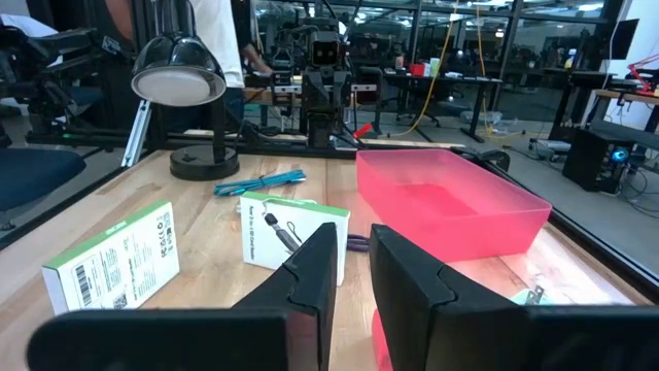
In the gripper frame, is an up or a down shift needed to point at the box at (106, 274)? The gripper should go down.
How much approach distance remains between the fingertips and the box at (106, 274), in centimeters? 13.0 centimeters forward.
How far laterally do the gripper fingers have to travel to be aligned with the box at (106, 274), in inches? Estimate: 7.4 inches to the left.
